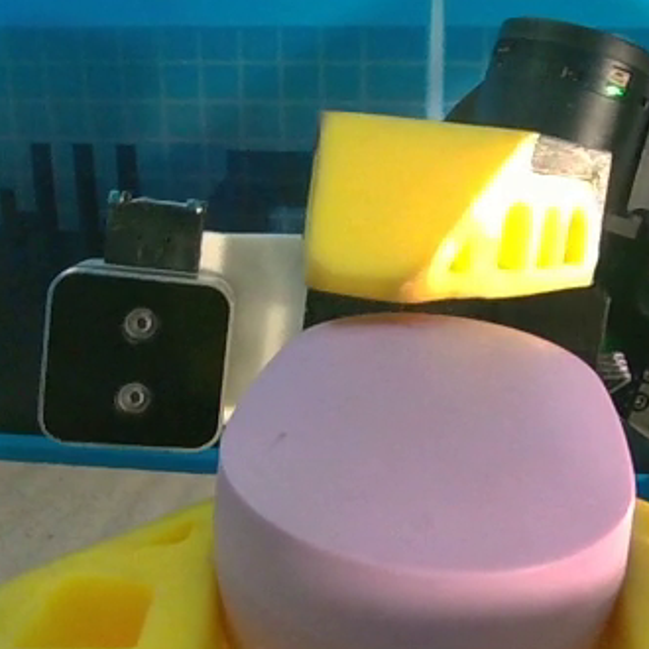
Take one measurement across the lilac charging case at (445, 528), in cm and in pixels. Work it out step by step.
Real span ≈ 3.7 cm
Endpoints: (215, 528), (630, 528)
Span in pixels = 630 - 215 = 415 px
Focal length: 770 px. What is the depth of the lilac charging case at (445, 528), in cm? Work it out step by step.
Depth = focal length × real span / span in pixels = 770 × 3.7 / 415 = 6.9 cm
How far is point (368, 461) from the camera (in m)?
0.071
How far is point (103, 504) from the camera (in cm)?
66.2
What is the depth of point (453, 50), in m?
0.668
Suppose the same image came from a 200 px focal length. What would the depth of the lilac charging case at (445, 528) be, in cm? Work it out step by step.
Depth = focal length × real span / span in pixels = 200 × 3.7 / 415 = 1.8 cm
